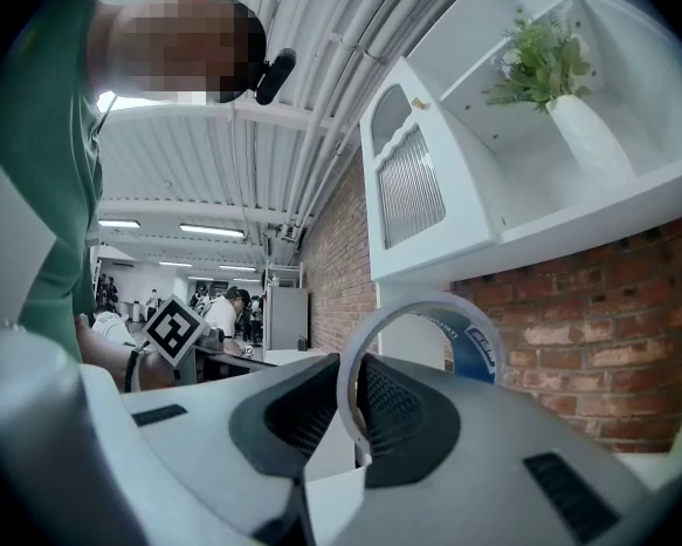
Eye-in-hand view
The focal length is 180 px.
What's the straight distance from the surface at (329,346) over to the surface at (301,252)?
2.43 m
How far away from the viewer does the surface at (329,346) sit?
1.69 m
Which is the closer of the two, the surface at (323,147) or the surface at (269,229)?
the surface at (323,147)
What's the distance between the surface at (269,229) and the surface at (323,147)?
2.33 m
